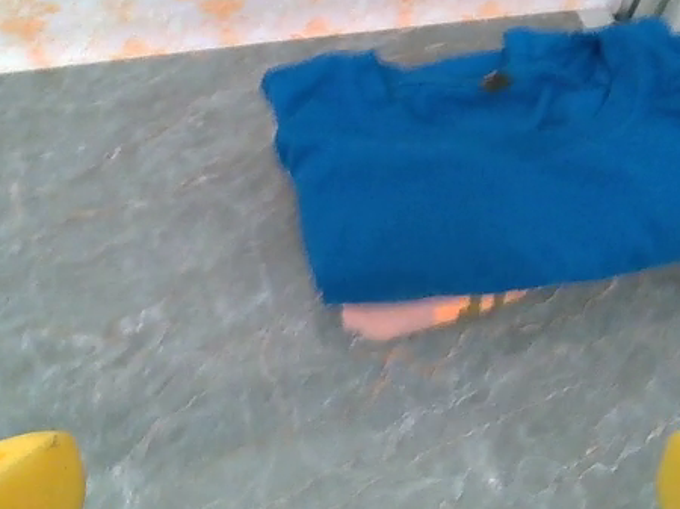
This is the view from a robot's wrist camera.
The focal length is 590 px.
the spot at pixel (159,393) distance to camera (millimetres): 328
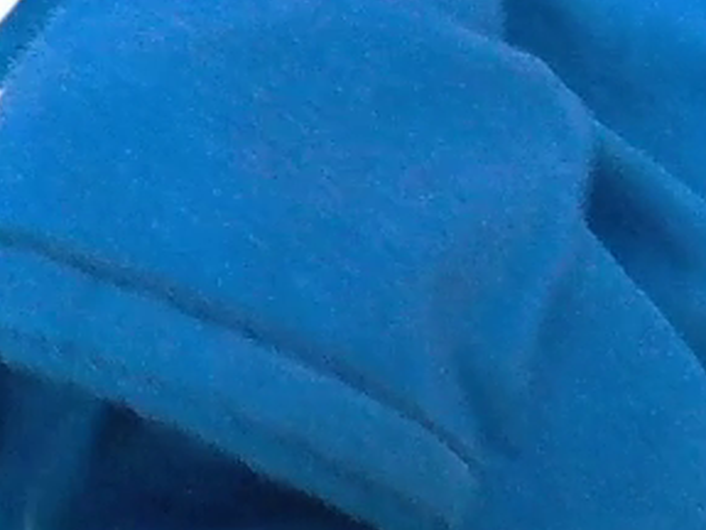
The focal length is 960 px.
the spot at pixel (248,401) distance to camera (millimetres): 85
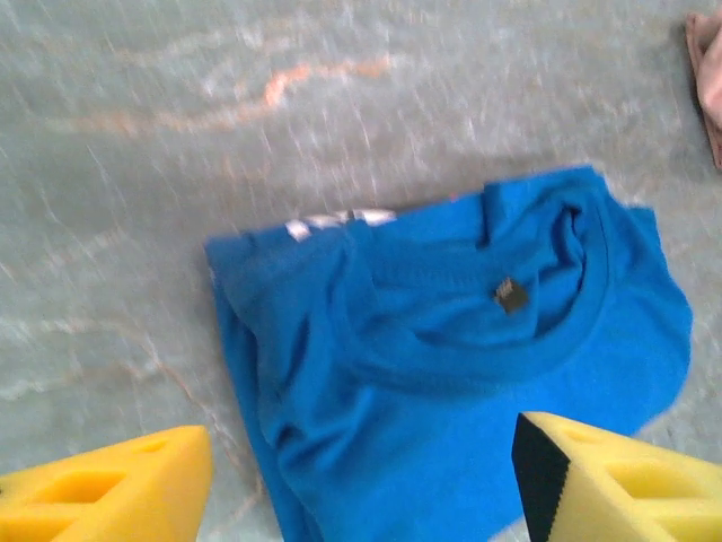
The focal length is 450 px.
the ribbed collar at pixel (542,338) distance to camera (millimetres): 213
